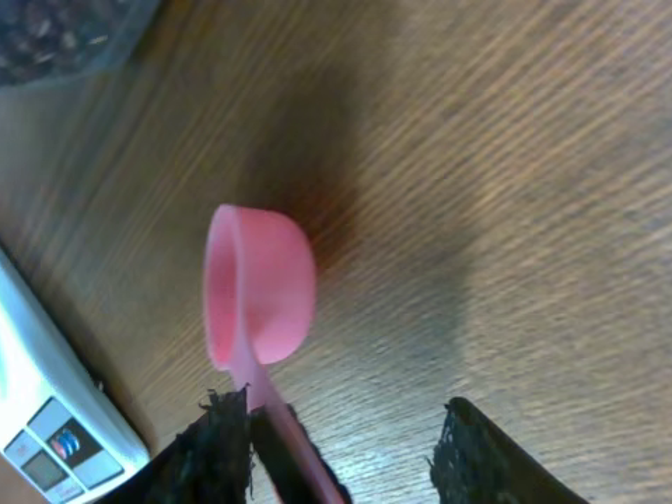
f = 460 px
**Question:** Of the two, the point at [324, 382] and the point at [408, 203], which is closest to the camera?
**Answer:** the point at [408, 203]

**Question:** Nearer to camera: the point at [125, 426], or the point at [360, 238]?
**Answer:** the point at [360, 238]

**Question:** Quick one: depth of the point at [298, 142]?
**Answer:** 132 millimeters

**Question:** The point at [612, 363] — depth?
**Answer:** 107 millimeters

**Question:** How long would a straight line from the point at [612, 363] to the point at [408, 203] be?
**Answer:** 64 millimeters

